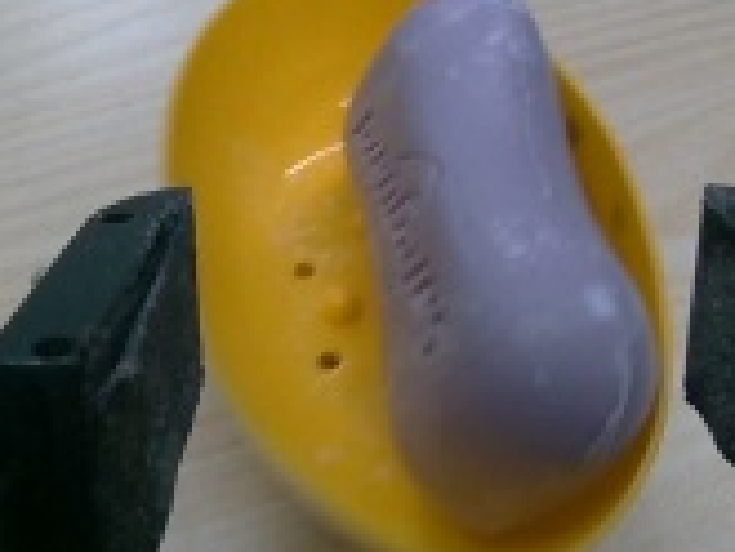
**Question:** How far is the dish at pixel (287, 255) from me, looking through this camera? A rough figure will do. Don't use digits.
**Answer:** nineteen centimetres

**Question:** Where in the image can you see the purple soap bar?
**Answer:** (496, 255)

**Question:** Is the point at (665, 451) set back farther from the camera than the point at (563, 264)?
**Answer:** yes

